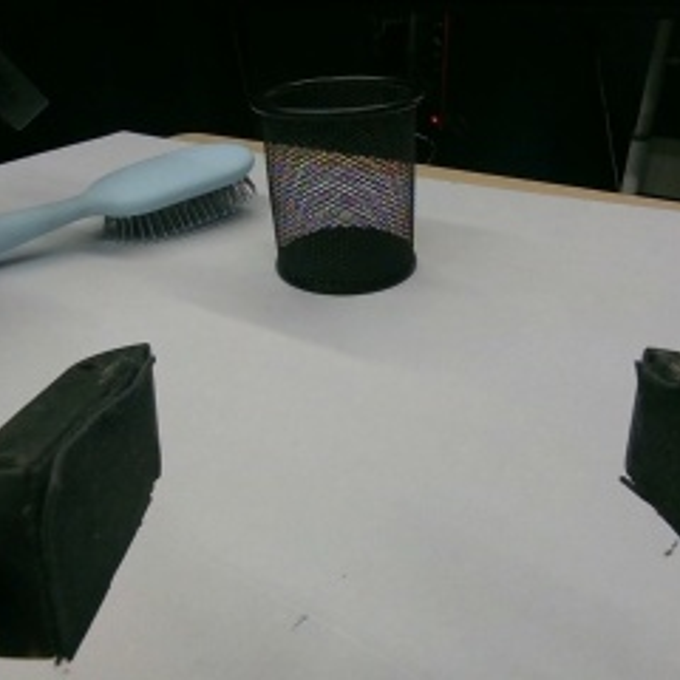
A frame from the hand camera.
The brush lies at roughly forty centimetres from the camera.
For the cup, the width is eight centimetres.
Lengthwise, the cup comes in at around thirteen centimetres.
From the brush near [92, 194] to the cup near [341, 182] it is nineteen centimetres.
